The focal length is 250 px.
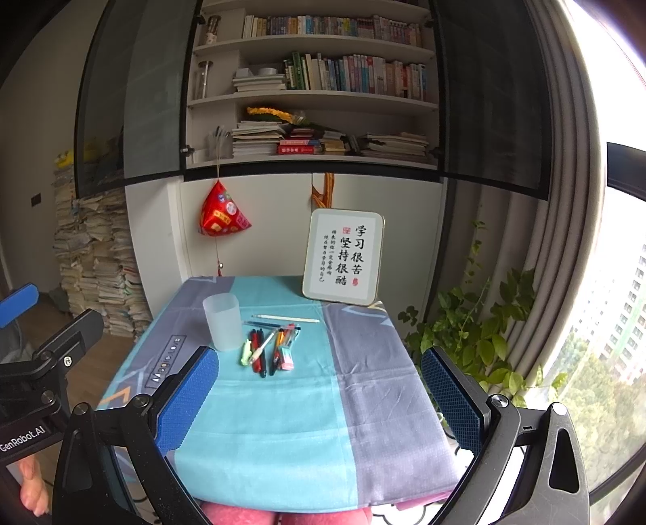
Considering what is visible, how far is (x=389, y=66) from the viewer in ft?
2.550

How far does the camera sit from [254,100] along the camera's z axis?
77.7 centimetres

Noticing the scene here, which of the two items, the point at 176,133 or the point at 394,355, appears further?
the point at 176,133

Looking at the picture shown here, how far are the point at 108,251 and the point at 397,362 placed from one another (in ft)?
4.474

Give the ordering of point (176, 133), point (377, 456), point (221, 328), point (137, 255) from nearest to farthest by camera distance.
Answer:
point (377, 456), point (221, 328), point (176, 133), point (137, 255)

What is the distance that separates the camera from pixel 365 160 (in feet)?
2.768

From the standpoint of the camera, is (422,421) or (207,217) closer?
(422,421)

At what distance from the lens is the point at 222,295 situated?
1.569 ft

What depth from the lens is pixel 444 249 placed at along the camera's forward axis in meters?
1.004

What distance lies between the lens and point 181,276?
92.6 centimetres

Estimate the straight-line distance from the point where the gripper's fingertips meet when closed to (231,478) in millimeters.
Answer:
272

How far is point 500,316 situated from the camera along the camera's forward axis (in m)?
0.581

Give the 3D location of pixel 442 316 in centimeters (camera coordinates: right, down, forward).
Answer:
(36.8, 12.1, 68.2)

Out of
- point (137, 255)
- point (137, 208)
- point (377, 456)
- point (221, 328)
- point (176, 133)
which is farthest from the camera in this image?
point (137, 255)

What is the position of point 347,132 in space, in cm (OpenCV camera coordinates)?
(12.9, -68.9, 105.0)

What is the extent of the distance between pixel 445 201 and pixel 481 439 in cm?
103.5

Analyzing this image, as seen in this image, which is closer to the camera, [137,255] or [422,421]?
[422,421]

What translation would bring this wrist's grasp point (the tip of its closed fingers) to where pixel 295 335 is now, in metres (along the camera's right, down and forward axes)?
(-0.055, 0.089, 0.383)

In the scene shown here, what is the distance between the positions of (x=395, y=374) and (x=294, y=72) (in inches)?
44.39

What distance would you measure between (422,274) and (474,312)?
0.339 metres

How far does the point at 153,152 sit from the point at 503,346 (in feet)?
4.475

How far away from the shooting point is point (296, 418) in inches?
12.95

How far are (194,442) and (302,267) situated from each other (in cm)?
78.5

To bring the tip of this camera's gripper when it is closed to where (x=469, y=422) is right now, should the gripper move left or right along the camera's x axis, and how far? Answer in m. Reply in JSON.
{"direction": "right", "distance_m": 0.049}

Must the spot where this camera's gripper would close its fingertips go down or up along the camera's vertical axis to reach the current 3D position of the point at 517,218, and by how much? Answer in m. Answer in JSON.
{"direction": "up", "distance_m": 0.213}

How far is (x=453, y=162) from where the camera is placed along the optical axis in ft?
2.619

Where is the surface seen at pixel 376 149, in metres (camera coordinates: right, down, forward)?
(0.232, -0.533, 0.932)
